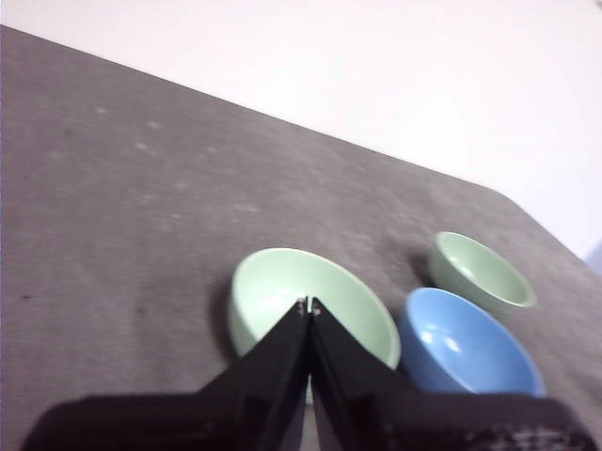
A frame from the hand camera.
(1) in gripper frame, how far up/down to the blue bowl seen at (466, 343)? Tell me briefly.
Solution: It's 7.8 inches down.
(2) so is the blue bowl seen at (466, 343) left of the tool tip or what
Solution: no
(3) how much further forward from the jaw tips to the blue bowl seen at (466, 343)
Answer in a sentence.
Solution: The forward distance from the fingertips along the approach axis to the blue bowl seen at (466, 343) is 10.2 inches.
